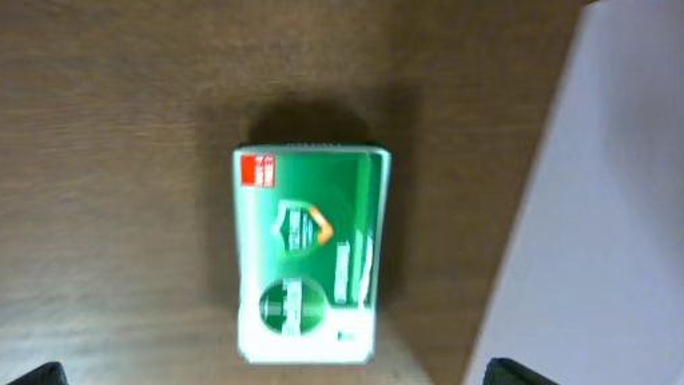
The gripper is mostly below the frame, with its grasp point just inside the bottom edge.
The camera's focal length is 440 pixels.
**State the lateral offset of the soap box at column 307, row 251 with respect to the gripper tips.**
10 mm right.

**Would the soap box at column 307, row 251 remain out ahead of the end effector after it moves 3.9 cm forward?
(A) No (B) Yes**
B

